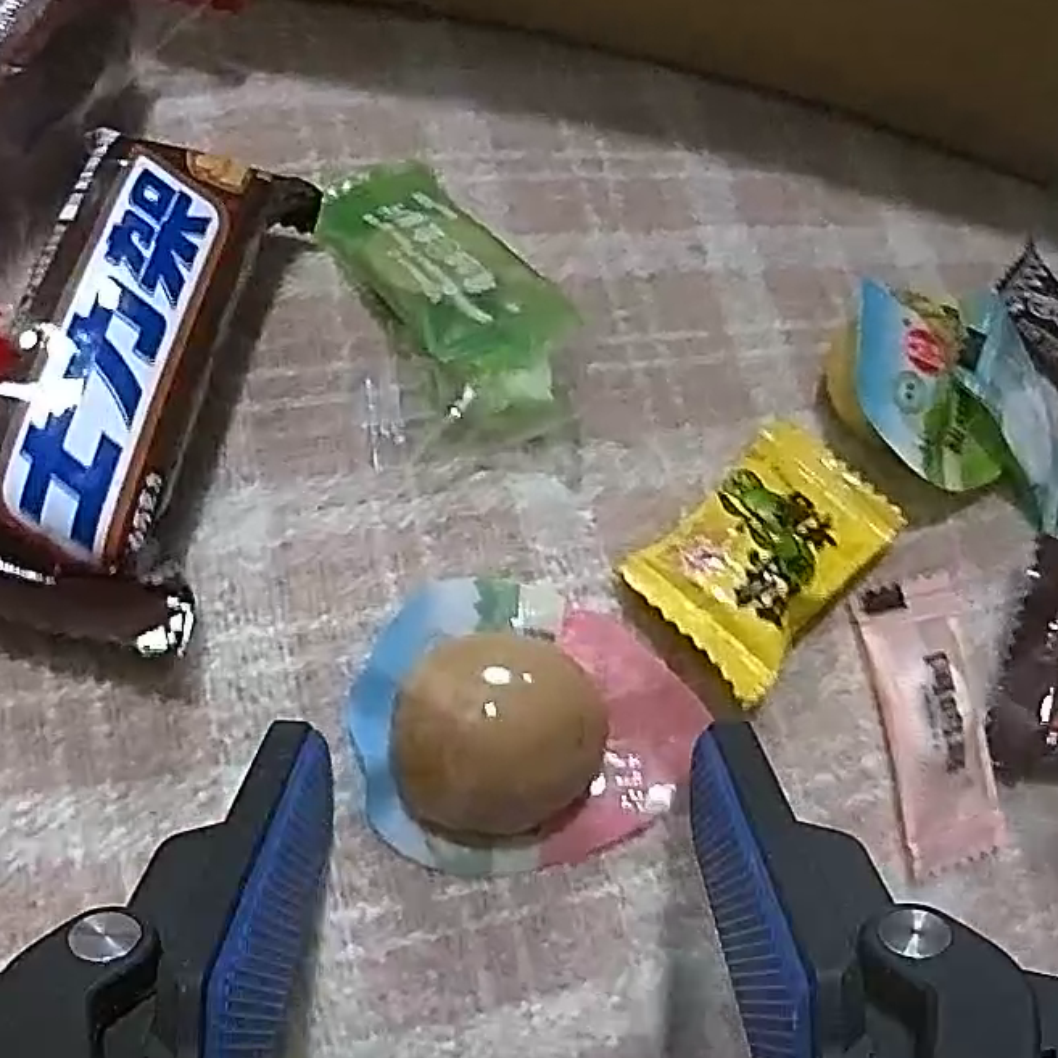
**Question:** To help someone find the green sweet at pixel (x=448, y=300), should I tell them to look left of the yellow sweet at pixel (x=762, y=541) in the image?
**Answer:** yes

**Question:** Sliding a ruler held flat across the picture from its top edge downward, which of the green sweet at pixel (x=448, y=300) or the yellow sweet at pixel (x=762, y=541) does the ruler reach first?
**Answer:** the green sweet

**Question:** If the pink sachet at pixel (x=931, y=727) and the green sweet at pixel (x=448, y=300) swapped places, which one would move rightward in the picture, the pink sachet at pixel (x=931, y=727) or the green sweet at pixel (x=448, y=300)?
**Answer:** the green sweet

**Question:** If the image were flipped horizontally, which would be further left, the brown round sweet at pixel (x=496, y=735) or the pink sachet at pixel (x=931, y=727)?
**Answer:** the pink sachet

